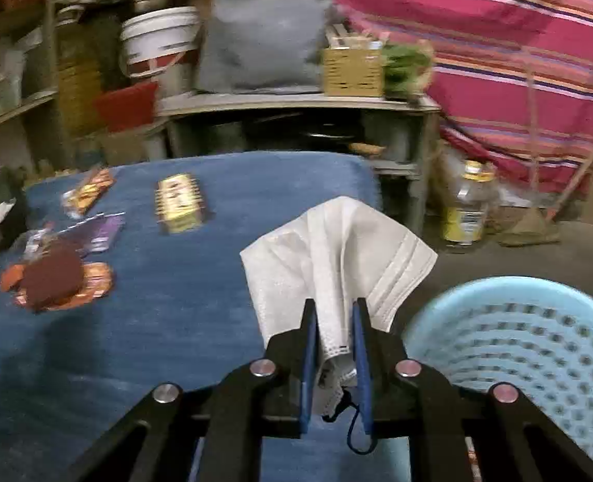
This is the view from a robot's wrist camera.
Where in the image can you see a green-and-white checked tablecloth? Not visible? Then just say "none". none
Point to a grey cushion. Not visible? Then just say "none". (265, 34)
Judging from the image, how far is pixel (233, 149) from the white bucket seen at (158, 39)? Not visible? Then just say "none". 19.4 in
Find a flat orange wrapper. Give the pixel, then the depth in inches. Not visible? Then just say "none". (89, 282), 11.2 in
